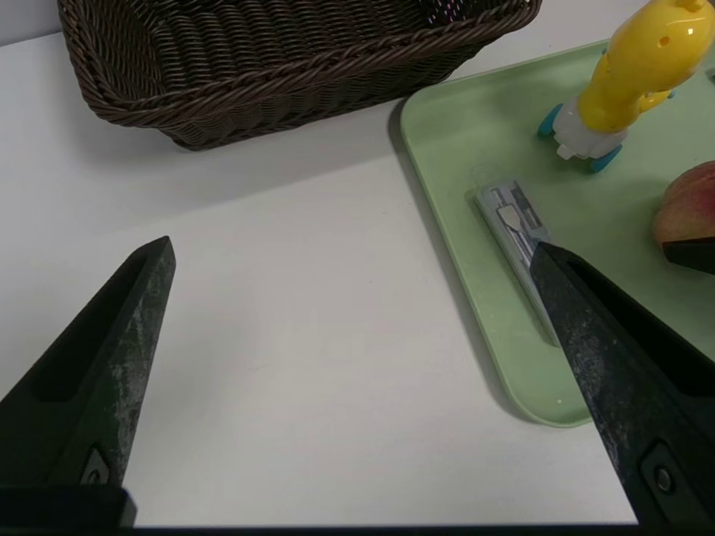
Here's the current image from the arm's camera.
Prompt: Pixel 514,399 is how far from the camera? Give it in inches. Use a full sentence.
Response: Seen from the camera, pixel 514,399 lies at a depth of 12.4 in.

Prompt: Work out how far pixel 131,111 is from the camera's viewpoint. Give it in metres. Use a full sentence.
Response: The estimated depth of pixel 131,111 from the camera is 0.270 m.

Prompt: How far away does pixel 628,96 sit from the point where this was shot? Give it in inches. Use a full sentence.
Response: From the lens, pixel 628,96 is about 12.8 in away.

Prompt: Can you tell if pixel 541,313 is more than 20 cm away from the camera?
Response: yes

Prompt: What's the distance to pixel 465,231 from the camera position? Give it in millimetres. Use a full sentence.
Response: The distance between the lens and pixel 465,231 is 362 mm.

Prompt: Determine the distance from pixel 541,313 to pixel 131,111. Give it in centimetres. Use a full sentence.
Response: Between pixel 541,313 and pixel 131,111, the distance is 29.3 cm.

